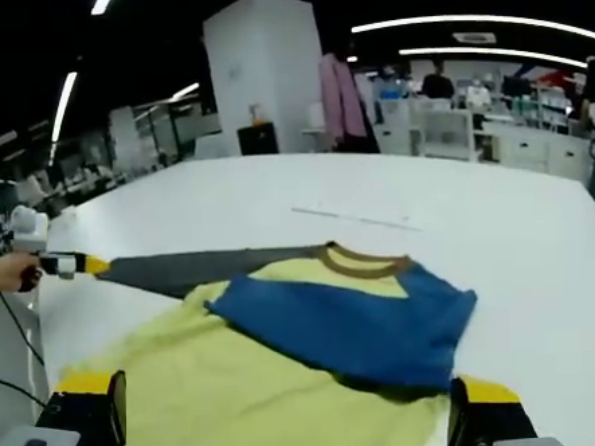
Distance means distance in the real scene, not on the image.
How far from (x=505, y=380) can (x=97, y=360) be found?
44.7 cm

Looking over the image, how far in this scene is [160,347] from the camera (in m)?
0.281

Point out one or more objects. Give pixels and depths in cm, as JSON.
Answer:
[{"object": "garment", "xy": [306, 358], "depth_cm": 24.4}]

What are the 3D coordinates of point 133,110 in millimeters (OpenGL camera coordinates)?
(-2998, 2168, -4382)

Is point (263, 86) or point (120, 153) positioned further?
point (120, 153)

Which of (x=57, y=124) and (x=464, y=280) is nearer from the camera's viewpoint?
(x=464, y=280)

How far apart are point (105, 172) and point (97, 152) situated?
0.412m

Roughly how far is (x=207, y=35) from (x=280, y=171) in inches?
123.83

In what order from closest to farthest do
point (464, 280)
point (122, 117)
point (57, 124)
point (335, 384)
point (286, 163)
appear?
point (335, 384)
point (464, 280)
point (286, 163)
point (57, 124)
point (122, 117)

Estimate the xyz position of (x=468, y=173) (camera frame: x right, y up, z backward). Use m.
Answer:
(0.505, 0.154, -0.728)

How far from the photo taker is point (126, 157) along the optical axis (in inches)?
175.63

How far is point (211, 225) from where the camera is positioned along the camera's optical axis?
0.641 m

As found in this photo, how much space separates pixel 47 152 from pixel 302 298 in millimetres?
5248

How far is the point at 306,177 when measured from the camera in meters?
0.890

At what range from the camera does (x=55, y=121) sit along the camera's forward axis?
3309mm

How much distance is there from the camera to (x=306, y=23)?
10.008 feet

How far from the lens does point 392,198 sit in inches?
24.41

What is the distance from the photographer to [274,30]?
270.5 centimetres
